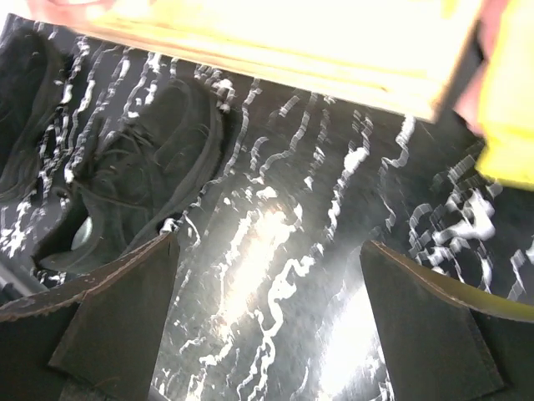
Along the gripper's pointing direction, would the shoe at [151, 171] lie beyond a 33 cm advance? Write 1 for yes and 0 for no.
0
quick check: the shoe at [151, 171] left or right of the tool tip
Left for the shoe at [151, 171].
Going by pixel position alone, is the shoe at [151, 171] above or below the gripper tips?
In the picture, the shoe at [151, 171] is above the gripper tips.
